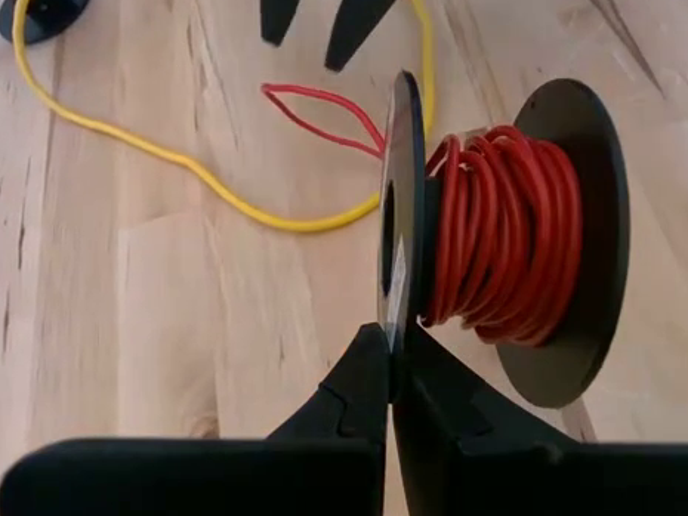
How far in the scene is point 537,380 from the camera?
10.0cm

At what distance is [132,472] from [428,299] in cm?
7.2

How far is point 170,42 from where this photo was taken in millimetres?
266

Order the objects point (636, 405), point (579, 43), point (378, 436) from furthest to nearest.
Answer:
point (579, 43), point (636, 405), point (378, 436)

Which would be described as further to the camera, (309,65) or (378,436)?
(309,65)

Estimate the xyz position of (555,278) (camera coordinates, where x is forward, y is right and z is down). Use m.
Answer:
(0.091, 0.041, 0.004)

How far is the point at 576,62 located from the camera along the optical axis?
0.675 feet

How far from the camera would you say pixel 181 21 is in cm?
27.0

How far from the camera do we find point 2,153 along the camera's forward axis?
0.265m

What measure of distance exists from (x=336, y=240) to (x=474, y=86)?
0.304 feet

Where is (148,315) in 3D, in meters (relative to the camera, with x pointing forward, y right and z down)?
(0.209, -0.085, 0.025)

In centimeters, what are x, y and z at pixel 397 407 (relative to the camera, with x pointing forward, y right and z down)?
(8.7, 1.0, 2.7)

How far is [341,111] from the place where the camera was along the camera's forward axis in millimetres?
224

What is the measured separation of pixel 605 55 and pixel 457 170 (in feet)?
0.513

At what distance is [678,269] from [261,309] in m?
0.157

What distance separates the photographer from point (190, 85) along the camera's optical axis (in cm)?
25.1

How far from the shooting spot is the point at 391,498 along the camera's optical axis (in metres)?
0.162

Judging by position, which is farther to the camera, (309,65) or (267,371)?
(309,65)

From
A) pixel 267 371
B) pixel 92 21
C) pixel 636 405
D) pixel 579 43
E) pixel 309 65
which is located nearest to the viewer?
pixel 636 405

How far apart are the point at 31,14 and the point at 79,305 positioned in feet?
0.644

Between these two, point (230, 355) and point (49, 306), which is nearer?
point (230, 355)

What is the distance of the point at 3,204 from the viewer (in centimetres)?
25.1

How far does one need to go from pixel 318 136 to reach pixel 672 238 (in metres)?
0.148
